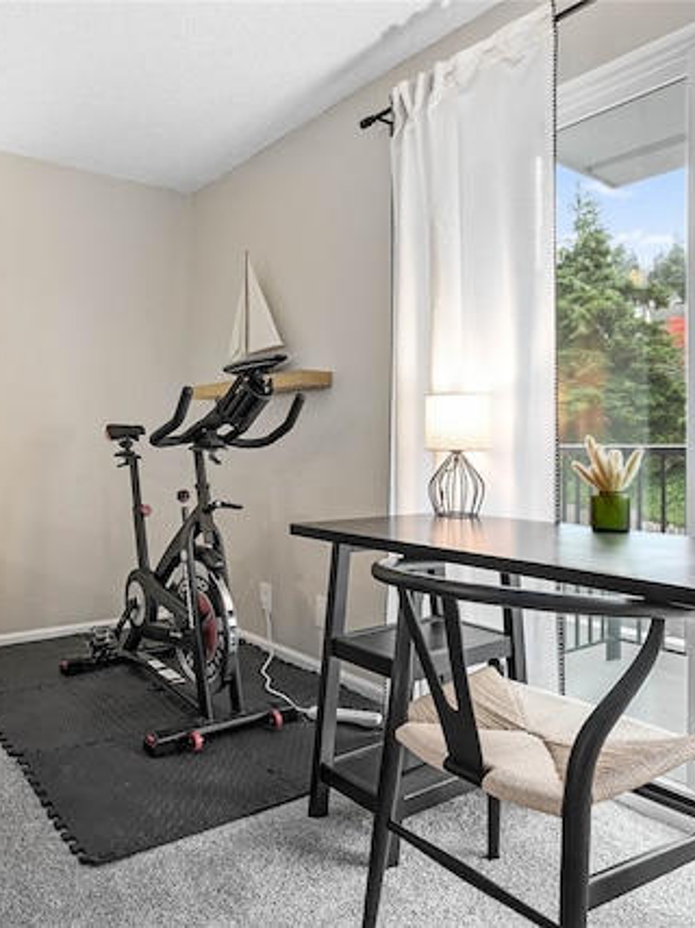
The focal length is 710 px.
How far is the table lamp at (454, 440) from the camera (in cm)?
217.2
